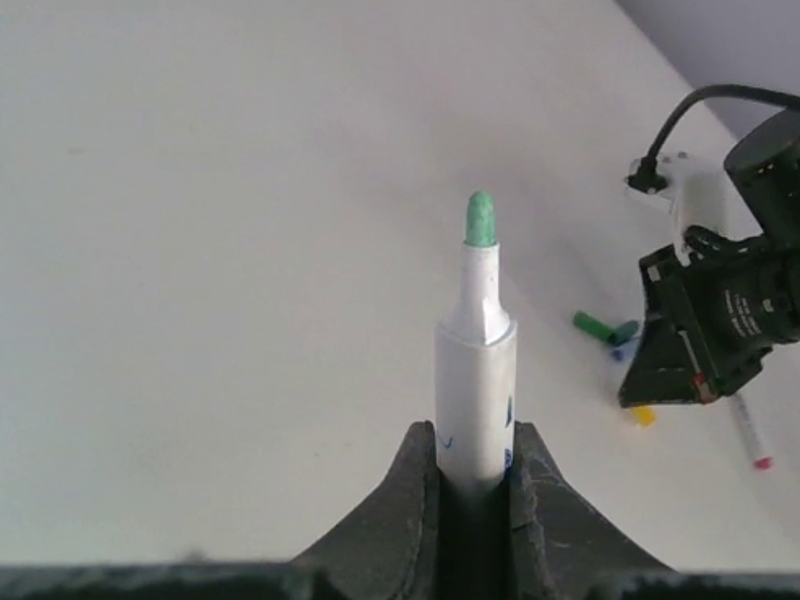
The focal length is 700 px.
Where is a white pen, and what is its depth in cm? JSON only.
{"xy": [476, 331], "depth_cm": 10.0}
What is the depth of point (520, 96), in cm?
67.8
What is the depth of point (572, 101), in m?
0.708
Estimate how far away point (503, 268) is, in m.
0.551
